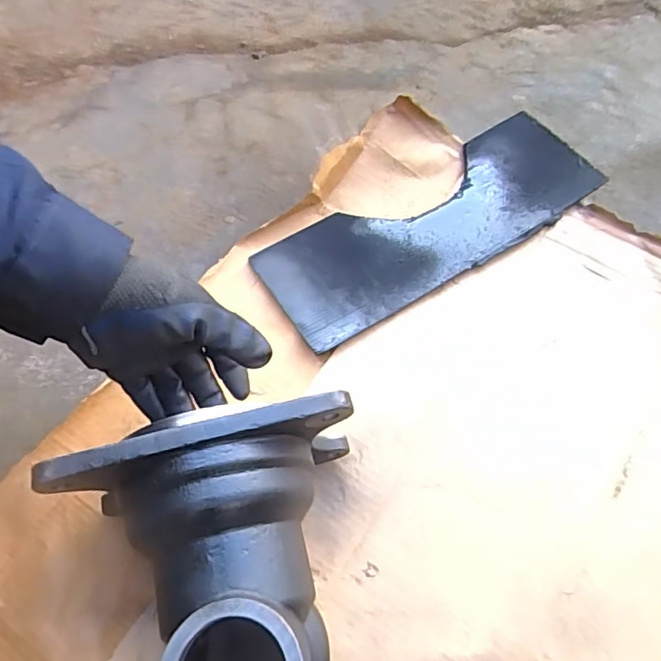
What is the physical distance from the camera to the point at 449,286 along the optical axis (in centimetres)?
57.1

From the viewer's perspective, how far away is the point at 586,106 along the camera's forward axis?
0.747 meters

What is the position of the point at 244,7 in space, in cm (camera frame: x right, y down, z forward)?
(-13.2, -49.7, 83.1)

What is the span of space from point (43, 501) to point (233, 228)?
13.27 inches

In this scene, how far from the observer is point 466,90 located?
75.8 cm

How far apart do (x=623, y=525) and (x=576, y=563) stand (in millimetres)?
56

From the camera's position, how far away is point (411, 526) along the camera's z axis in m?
0.467

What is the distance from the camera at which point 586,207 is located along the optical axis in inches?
24.18

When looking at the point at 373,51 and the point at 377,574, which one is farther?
the point at 373,51

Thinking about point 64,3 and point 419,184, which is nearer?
point 419,184

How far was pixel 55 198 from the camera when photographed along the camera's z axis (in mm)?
309

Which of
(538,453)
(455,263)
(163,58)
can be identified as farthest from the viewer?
(163,58)

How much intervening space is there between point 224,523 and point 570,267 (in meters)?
0.448

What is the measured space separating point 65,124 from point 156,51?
183 millimetres

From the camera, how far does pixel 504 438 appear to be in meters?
0.508

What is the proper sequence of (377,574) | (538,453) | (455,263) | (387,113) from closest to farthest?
(377,574)
(538,453)
(455,263)
(387,113)

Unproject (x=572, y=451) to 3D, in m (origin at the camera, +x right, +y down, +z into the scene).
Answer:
(0.224, 0.112, 0.501)

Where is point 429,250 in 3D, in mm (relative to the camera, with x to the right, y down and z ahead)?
(107, -87, 587)

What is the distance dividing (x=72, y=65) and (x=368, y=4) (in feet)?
1.485

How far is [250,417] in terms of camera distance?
1.147 feet

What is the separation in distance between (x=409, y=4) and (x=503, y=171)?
1.309 feet

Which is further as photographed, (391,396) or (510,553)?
(391,396)

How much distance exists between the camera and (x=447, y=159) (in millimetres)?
654
